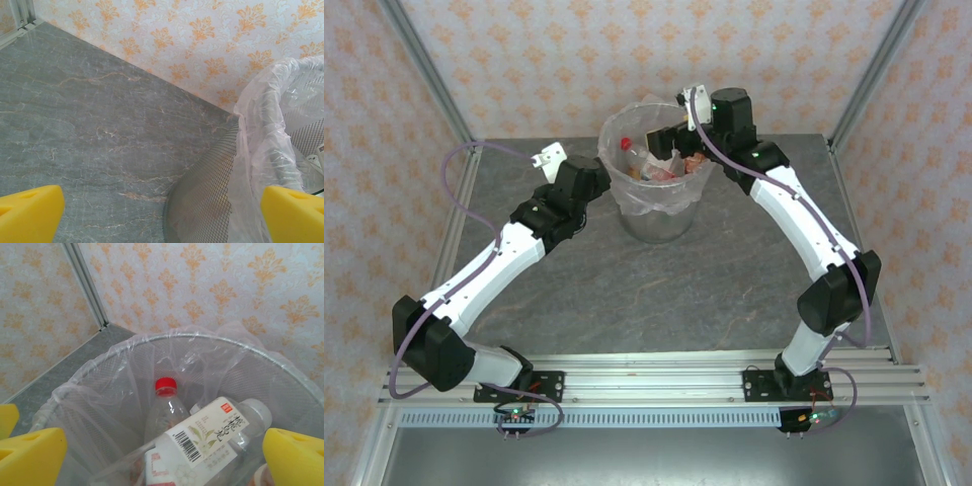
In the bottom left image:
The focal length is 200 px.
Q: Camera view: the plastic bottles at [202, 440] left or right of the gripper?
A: Right, I think.
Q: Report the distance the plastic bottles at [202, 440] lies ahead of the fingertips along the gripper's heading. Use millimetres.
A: About 61 mm, forward only.
